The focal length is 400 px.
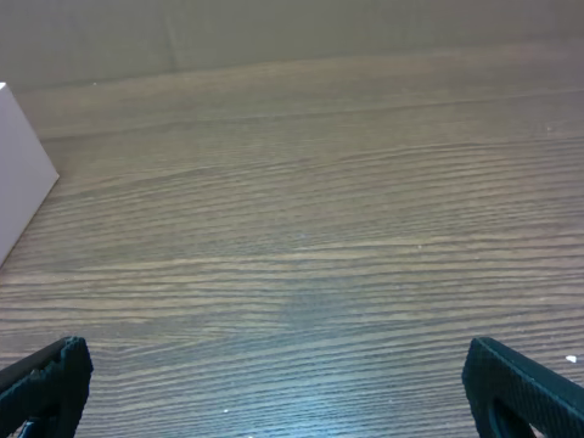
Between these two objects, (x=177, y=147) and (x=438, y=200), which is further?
(x=177, y=147)

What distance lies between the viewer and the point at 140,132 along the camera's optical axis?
1.502 feet

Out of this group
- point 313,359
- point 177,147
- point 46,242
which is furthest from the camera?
point 177,147

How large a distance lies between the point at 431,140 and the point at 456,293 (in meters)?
0.194

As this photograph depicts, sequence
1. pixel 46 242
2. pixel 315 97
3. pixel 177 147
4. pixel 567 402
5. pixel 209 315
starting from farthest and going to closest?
pixel 315 97 > pixel 177 147 > pixel 46 242 > pixel 209 315 > pixel 567 402

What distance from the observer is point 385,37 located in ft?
1.899

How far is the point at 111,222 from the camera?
0.346 m

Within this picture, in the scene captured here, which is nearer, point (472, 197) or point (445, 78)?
point (472, 197)

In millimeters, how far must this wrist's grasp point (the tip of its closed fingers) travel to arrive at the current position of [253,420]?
150

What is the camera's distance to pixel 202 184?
380 millimetres

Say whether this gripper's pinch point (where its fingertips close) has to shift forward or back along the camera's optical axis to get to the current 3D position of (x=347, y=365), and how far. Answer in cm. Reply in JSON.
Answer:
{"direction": "forward", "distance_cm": 14.9}

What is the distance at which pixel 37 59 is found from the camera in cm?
55.1

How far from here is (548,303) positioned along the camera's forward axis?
27.0 cm

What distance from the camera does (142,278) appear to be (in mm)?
298

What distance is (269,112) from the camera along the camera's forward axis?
0.476 metres

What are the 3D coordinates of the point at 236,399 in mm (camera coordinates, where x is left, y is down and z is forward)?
(33, 106, 230)

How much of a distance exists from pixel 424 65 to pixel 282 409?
1.621 ft

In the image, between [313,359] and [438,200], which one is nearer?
[313,359]

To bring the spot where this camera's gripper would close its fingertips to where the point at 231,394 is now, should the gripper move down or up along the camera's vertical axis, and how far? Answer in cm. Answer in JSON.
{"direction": "down", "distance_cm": 7.0}

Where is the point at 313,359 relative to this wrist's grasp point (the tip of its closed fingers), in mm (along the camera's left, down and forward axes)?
(-18, 53, 152)

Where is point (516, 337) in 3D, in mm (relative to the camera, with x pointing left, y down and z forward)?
(-140, 74, 254)

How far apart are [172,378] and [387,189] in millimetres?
237

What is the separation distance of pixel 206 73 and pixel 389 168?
330 mm

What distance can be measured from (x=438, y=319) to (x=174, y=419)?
176mm

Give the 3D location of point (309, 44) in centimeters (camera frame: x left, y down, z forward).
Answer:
(-2.5, -25.5, 57.6)

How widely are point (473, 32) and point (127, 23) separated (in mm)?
497

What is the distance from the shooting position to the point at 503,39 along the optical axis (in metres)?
0.598
